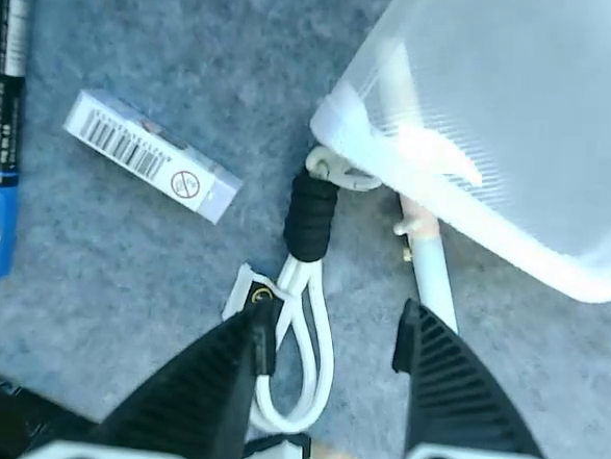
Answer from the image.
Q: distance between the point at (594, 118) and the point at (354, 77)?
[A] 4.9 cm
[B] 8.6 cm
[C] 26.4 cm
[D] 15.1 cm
B
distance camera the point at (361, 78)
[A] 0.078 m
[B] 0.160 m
B
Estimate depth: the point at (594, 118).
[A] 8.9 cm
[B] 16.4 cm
B
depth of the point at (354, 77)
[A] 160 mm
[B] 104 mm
A
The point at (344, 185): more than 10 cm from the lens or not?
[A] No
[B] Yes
B
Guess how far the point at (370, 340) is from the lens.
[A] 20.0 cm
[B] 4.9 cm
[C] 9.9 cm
A
